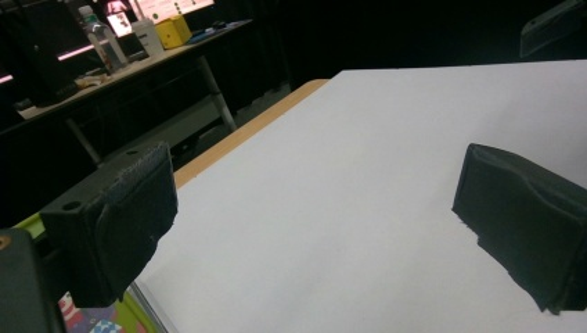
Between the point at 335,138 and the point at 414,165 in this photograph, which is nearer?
the point at 414,165

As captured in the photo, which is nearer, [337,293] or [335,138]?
[337,293]

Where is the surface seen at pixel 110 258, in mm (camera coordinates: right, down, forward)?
(-39, 20, 64)

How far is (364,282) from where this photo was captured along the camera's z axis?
0.23 meters

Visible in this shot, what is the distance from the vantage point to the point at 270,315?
0.23m

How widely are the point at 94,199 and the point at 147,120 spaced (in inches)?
75.26

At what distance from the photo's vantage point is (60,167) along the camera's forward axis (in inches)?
54.59

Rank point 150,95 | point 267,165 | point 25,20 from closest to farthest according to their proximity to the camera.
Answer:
1. point 267,165
2. point 25,20
3. point 150,95

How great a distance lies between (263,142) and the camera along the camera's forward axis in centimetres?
48.5

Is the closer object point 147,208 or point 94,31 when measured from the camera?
point 147,208

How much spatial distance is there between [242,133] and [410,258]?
42.0 centimetres

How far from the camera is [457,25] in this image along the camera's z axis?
0.80 meters

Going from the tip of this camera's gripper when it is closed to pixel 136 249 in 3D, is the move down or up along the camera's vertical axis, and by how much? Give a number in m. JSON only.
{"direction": "down", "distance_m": 0.018}

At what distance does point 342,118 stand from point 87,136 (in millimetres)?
1517

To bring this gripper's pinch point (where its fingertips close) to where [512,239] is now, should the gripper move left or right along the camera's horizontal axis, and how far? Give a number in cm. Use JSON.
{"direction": "right", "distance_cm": 4.4}

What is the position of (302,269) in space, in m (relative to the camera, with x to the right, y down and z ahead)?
(0.008, 0.088, 0.258)

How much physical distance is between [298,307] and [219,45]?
123.7 centimetres

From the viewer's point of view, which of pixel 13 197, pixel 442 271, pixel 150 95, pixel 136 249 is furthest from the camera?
pixel 150 95

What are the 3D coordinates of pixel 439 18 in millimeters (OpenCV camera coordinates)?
(409, -415, 835)

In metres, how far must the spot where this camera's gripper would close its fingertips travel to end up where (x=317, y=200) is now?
0.22

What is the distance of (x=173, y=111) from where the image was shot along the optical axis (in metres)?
1.85

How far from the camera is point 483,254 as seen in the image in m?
0.22

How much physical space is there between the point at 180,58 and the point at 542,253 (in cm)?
128.1

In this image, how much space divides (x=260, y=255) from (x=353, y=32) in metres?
1.08

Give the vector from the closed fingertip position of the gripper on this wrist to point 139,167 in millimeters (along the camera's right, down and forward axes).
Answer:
(-49, -2, -36)

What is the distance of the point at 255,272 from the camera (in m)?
0.27

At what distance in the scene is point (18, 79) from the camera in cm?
97.5
